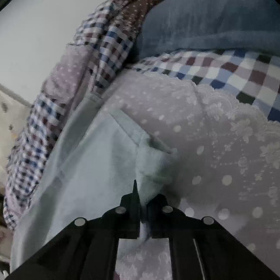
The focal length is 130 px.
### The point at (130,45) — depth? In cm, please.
44.1 centimeters

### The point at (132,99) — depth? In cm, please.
27.5 centimeters

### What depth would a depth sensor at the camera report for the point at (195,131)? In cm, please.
13.0 centimeters

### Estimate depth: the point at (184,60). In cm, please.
23.8 centimeters

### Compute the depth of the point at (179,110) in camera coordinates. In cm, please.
16.5 centimeters

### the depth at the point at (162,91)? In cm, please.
22.0 centimeters

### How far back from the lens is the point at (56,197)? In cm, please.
19.6 centimeters

